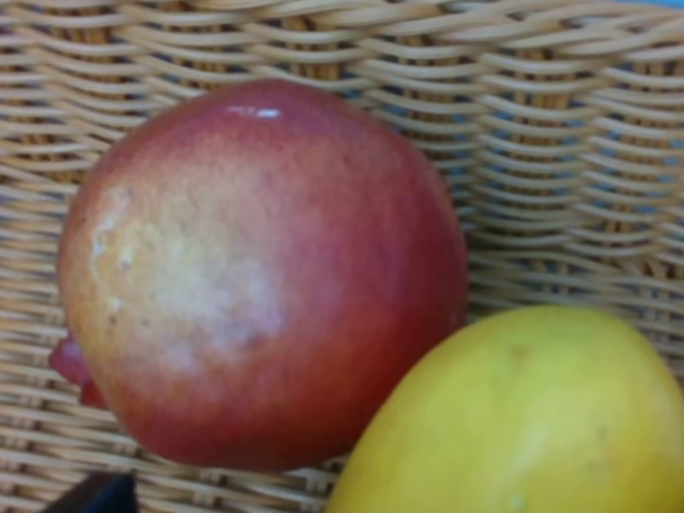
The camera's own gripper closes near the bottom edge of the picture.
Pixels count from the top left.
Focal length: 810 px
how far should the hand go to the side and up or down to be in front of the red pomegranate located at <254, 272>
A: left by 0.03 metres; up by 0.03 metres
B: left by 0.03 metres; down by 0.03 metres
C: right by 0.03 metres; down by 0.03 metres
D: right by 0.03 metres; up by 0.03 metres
A

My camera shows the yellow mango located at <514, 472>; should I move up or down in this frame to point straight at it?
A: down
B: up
B

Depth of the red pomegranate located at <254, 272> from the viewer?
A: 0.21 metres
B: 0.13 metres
B

